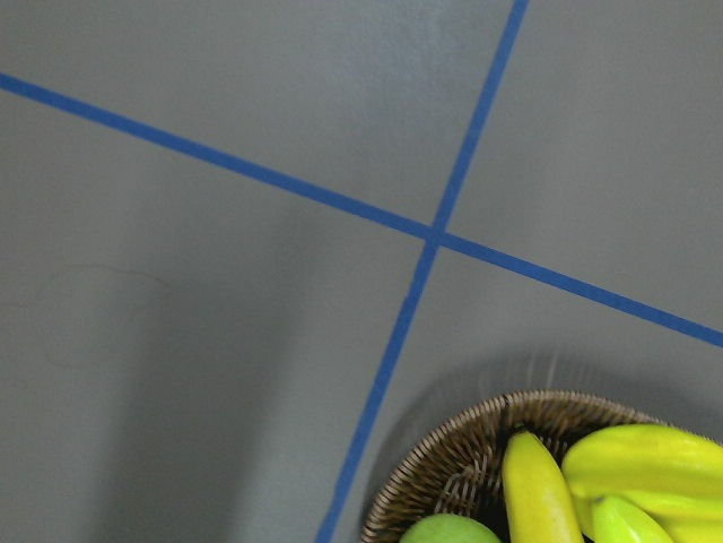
Question: Please verify whether the lens is less than 700 mm from pixel column 303, row 472.
Options: Yes | No
Answer: Yes

Question: Can you estimate how far pixel column 564, row 232 is from pixel column 182, row 365?
Options: 171 mm | 247 mm
Answer: 247 mm

Question: Compute the depth difference, pixel column 35, row 246 minus pixel column 698, row 442.
Options: 23 mm | 44 mm
Answer: 44 mm

